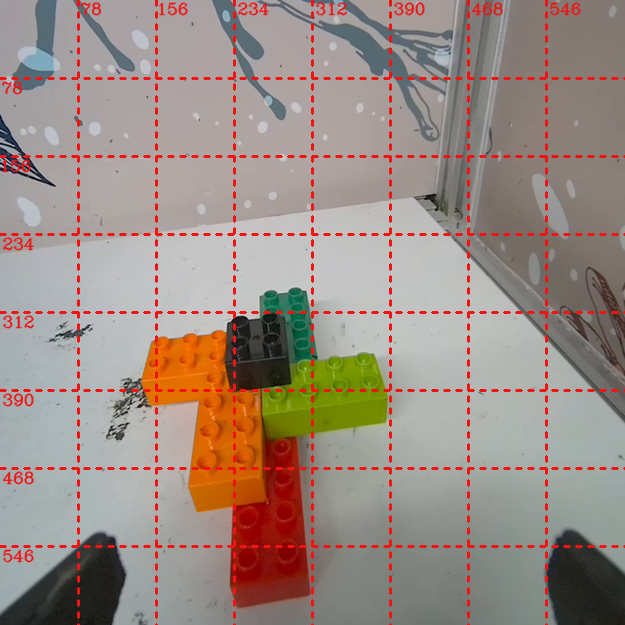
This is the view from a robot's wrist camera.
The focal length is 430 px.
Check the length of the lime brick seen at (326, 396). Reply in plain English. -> Looks like 6.2 centimetres.
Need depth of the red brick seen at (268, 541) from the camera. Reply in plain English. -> 18.7 centimetres from the camera.
